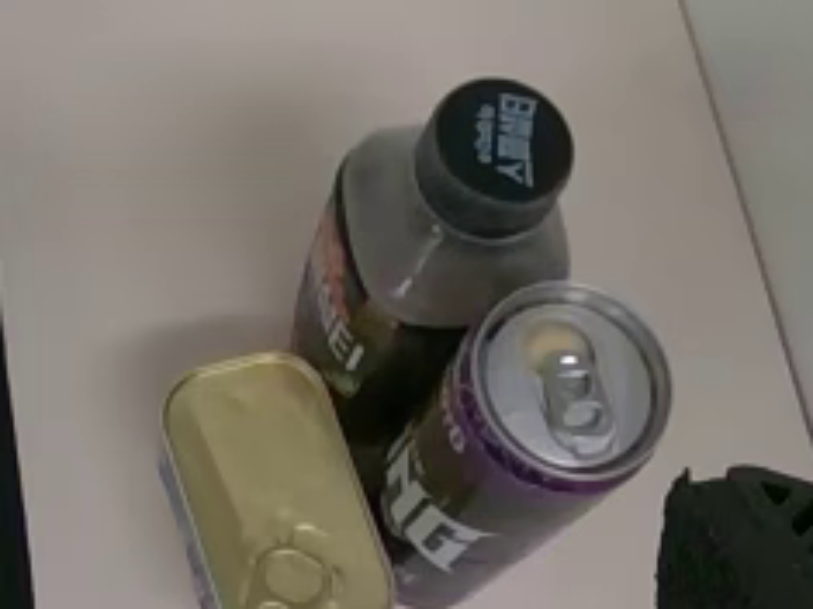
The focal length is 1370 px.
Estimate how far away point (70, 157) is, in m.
0.518
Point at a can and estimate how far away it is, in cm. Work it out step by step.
Pixel: (544, 416)
Endpoints: (439, 381), (576, 518)
Size in the image = √((576 - 439)² + (518 - 381)²) = 194 px
True size ≈ 5.1 cm
Depth = focal length × true size / size in the image = 1370 × 5.1 / 194 = 36.0 cm
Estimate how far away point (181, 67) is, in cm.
53.9
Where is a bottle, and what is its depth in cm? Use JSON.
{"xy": [444, 219], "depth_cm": 36.6}
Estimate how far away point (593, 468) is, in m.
0.345
